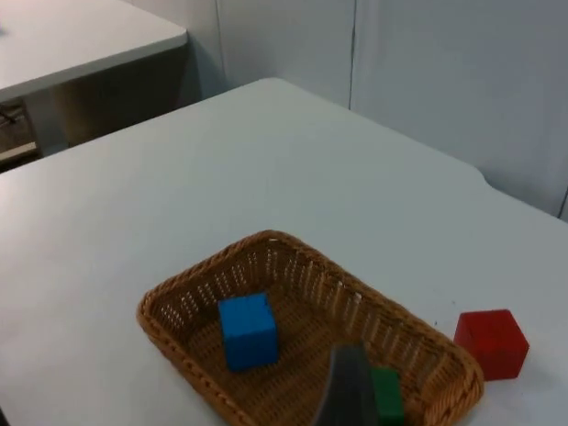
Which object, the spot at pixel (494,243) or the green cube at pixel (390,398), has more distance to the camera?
It's the spot at pixel (494,243).

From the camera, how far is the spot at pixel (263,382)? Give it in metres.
I'd estimate 0.533 metres.

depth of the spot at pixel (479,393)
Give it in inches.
It's about 17.9 inches away.

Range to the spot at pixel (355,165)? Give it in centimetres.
Its depth is about 85.9 centimetres.

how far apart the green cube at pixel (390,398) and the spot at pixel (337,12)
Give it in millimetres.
It comes to 671 millimetres.

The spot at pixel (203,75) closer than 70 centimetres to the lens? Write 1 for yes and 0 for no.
0

